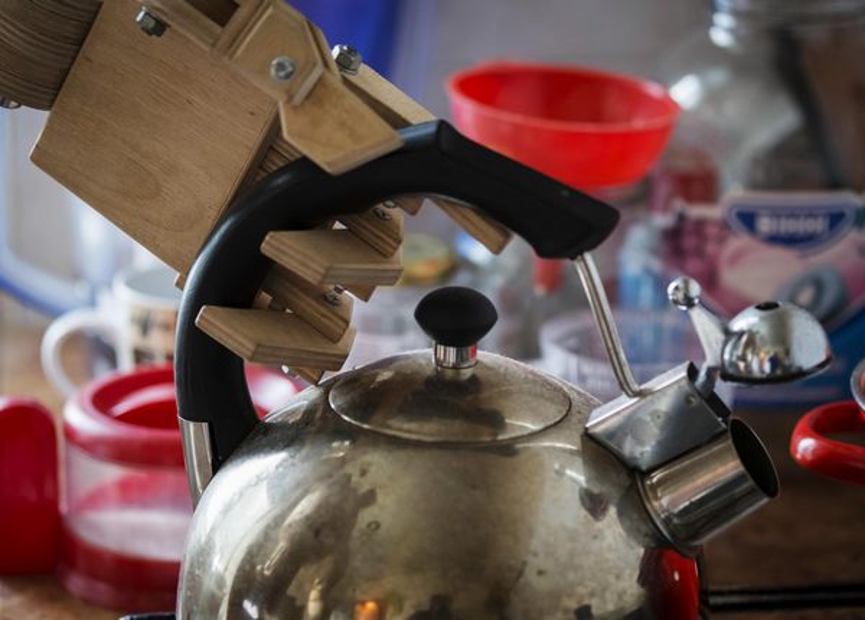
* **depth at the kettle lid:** 79 cm.
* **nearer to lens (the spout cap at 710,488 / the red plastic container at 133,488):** The spout cap.
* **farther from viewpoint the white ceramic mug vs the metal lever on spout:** The white ceramic mug.
